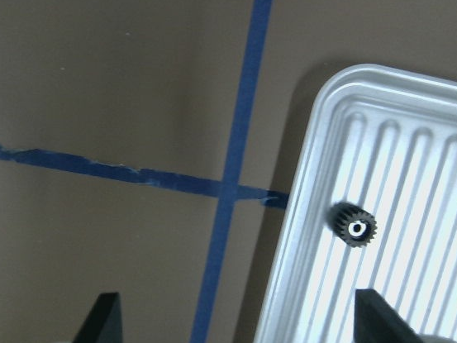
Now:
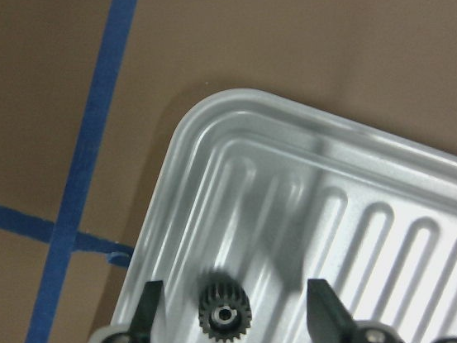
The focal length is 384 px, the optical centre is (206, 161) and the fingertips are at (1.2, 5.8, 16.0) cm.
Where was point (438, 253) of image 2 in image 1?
out of view
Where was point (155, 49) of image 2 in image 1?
[286, 43]
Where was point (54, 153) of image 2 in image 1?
[216, 129]
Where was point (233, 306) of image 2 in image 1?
[365, 220]
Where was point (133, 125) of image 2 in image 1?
[274, 101]
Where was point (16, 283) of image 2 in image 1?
[195, 231]
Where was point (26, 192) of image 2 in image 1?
[198, 161]
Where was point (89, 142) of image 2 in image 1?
[242, 118]
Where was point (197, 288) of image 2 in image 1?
[332, 214]
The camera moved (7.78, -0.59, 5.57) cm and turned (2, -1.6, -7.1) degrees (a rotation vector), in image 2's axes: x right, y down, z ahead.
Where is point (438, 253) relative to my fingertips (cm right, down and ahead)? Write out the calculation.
Match in image 1: out of view, so can't triangulate
Depth by eye ≈ 16.1 cm
Right of the camera = (x − centre x) × depth ÷ focal length = (438 − 206) × 16.1 ÷ 384 = 9.7 cm
Down from the camera = (y − centre y) × depth ÷ focal length = (253 − 161) × 16.1 ÷ 384 = 3.9 cm
Offset = (right, down, depth) − fingertips = (9.7, 3.9, 16.1) − (1.2, 5.8, 16.0) = (8.5, -1.9, 0.1) cm
If I closed now, would that point be between the fingertips? no
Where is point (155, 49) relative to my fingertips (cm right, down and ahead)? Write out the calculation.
Match in image 1: (286, 43)
Lens distortion: small
Without the rotation = (286, 43) rotated by (-2, 1.6, 7.1) degrees = (310, 68)
Disparity in x = 310 − 155 = 155 px
Pixels from centre = 310 − 206 = 104 px
Depth = (focal length × move right − pixels from centre × move ahead) ÷ disparity = (384 × 7.78 − 104 × 5.57) ÷ 155 = (2987.52 − 579.28) ÷ 155 = 2408.24 ÷ 155 = 15.5 cm
Right of the camera = (x − centre x) × depth ÷ focal length = (155 − 206) × 15.5 ÷ 384 = -2.1 cm
Down from the camera = (y − centre y) × depth ÷ focal length = (49 − 161) × 15.5 ÷ 384 = -4.5 cm
Offset = (right, down, depth) − fingertips = (-2.1, -4.5, 15.5) − (1.2, 5.8, 16.0) = (-3.3, -10.3, -0.5) cm
If I closed now, would that point be between the fingertips? no
